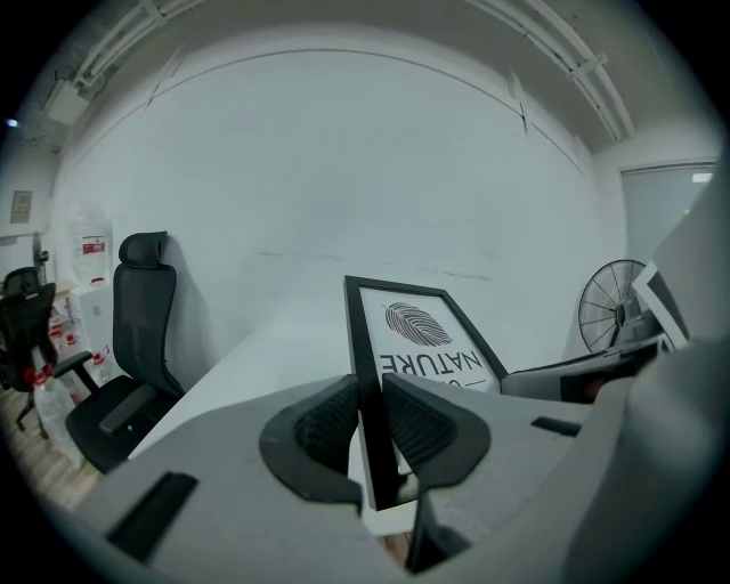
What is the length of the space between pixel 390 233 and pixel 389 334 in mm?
564

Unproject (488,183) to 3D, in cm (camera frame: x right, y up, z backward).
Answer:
(58.9, 51.2, -63.9)

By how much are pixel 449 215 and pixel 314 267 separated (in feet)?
1.964

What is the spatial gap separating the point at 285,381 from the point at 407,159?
886mm

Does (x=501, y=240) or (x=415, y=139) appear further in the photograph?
(x=501, y=240)

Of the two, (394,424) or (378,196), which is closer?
(394,424)

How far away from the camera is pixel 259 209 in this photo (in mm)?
576

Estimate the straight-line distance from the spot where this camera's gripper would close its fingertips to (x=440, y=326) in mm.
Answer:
94

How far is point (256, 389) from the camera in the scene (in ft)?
1.134

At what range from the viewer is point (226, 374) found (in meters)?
0.362

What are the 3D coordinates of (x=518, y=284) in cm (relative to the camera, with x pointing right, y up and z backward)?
(82.5, 2.9, -74.9)

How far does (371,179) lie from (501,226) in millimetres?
655

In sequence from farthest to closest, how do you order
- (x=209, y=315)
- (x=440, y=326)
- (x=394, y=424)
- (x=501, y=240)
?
(x=501, y=240) → (x=209, y=315) → (x=440, y=326) → (x=394, y=424)

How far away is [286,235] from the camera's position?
0.607 m

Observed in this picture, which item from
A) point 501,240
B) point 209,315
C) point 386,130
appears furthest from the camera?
point 501,240

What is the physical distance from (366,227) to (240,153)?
2.112 feet

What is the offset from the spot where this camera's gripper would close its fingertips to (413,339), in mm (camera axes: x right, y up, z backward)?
(36, 8, -41)

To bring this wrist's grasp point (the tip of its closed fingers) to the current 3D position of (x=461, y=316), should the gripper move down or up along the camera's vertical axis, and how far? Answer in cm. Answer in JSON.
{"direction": "up", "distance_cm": 2.2}

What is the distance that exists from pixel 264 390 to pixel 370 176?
0.776 meters

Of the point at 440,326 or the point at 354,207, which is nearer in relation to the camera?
the point at 440,326

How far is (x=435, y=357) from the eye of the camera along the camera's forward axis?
14.4cm

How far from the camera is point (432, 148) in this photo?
0.591 metres

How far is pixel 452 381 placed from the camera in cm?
13.2

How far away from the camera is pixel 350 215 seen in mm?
618

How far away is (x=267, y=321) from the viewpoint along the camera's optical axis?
0.655m

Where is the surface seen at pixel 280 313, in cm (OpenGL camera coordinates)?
(-34.6, -9.4, -65.5)

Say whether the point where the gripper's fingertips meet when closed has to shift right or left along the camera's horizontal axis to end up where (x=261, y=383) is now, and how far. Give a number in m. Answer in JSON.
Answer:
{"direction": "left", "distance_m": 0.272}
